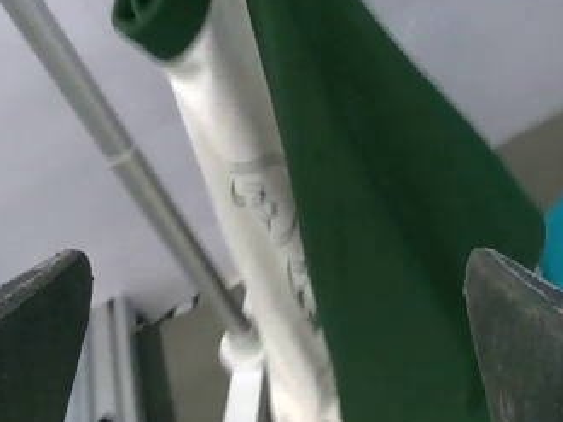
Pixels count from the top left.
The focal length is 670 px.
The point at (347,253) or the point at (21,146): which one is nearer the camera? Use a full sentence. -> The point at (347,253) and the point at (21,146) differ in depth, and the closer of them is the point at (347,253).
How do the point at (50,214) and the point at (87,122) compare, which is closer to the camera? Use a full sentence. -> Of the two, the point at (50,214) and the point at (87,122), the one nearest the camera is the point at (87,122).
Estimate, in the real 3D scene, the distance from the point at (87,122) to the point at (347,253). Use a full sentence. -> A straight line from the point at (87,122) to the point at (347,253) would be 0.192 m long.
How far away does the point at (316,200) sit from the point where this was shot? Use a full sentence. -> The distance from the camera to the point at (316,200) is 0.333 m.
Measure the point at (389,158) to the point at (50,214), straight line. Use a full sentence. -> From the point at (389,158) to the point at (50,214) it is 0.448 m.
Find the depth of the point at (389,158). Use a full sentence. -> The point at (389,158) has a depth from the camera of 0.328 m.
